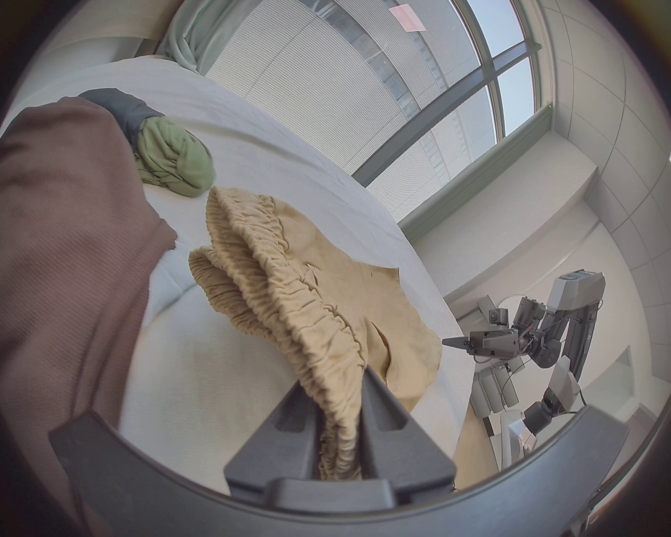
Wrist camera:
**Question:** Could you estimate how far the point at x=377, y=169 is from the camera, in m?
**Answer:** About 1.315 m.

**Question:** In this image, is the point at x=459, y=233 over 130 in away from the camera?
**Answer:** No.

